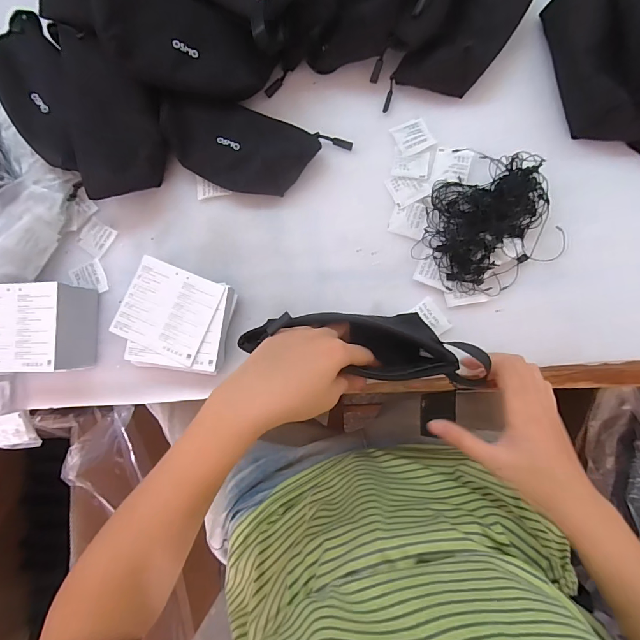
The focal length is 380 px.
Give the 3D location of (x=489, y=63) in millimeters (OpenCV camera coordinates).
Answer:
(185, -281, 412)

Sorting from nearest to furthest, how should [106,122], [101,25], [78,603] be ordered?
[78,603]
[101,25]
[106,122]

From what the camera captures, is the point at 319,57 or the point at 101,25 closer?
the point at 101,25

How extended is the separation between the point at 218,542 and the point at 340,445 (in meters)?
0.183

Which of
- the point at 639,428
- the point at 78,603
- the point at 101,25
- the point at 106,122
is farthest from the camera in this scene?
the point at 639,428

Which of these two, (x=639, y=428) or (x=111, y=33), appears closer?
(x=111, y=33)

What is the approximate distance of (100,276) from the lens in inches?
17.49

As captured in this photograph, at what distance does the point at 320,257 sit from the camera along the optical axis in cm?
42.0

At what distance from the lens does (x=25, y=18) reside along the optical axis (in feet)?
1.438

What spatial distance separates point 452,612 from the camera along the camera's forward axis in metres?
0.245

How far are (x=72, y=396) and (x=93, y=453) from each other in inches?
8.79

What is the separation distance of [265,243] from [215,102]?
17.0 cm

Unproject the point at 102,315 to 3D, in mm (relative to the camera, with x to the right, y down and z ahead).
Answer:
(-252, -6, 437)

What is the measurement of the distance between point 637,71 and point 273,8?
0.356 m

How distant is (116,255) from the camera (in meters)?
0.449

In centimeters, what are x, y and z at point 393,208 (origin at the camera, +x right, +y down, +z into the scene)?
(8.2, -12.3, 41.7)

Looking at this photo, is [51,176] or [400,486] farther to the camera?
[51,176]

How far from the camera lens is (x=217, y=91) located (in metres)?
0.427

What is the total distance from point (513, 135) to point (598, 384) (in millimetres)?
280

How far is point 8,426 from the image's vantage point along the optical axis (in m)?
0.437

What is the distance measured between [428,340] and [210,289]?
0.740 ft

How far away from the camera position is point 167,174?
1.449 ft

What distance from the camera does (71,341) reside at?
39.8 cm
